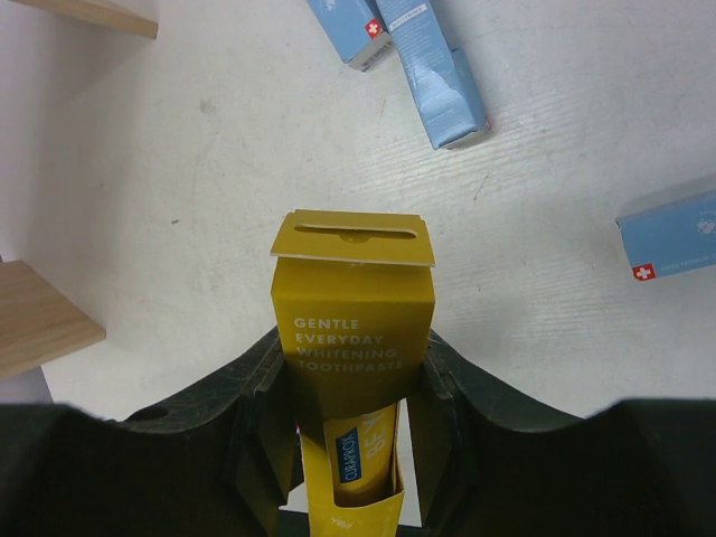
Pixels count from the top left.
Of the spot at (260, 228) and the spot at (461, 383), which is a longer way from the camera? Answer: The spot at (260, 228).
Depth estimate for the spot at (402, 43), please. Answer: 28.7 centimeters.
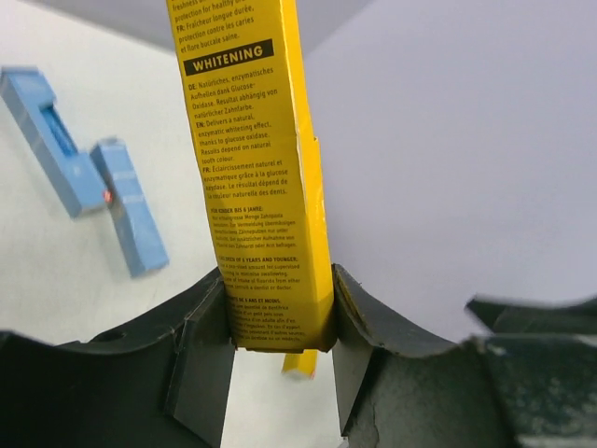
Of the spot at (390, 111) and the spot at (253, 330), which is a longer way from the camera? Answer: The spot at (390, 111).
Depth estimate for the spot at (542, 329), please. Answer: 20.2 centimeters.
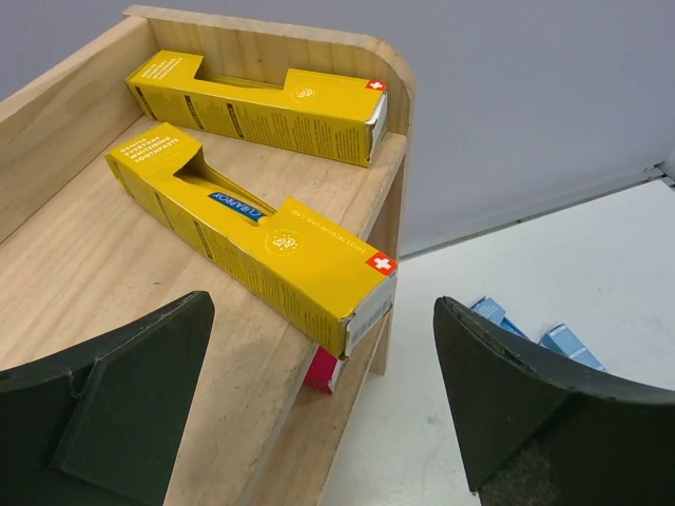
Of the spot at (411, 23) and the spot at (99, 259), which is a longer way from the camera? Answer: The spot at (411, 23).
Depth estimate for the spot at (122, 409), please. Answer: 9.0 centimeters.
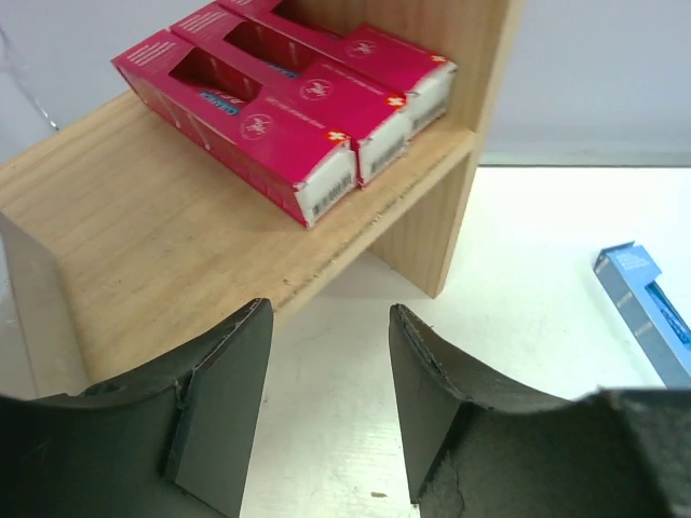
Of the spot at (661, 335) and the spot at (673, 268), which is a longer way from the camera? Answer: The spot at (673, 268).
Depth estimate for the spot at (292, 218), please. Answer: 21.4 centimeters.
